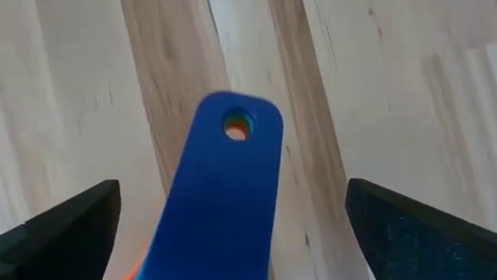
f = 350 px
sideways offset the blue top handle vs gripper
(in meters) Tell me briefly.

Something like 0.002 meters left.

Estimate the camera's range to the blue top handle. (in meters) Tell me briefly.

I'd estimate 0.104 meters.

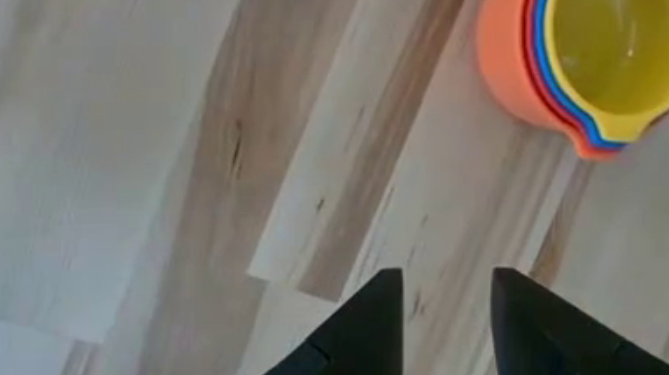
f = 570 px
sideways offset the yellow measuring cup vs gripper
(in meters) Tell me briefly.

Something like 0.089 meters right.

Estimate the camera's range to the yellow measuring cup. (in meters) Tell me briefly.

I'd estimate 0.243 meters.

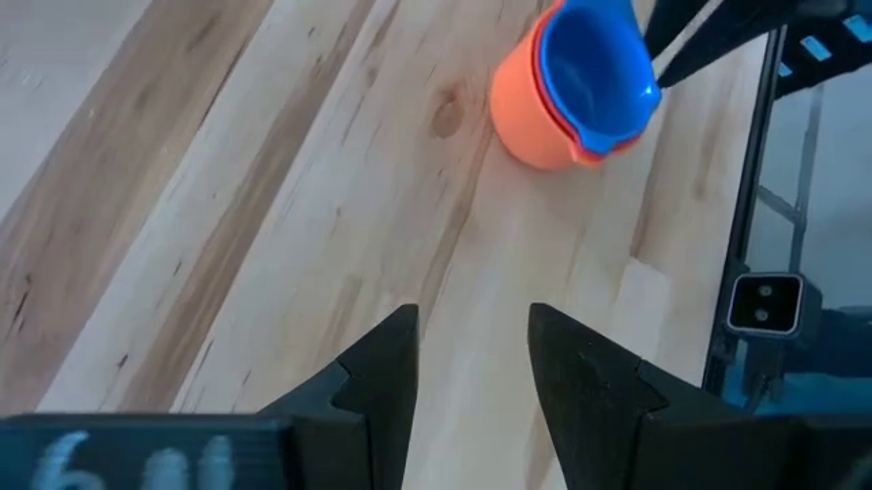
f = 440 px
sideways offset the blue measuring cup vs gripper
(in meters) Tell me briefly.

Something like 0.085 meters right.

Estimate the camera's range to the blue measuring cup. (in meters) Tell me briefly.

I'd estimate 0.264 meters.

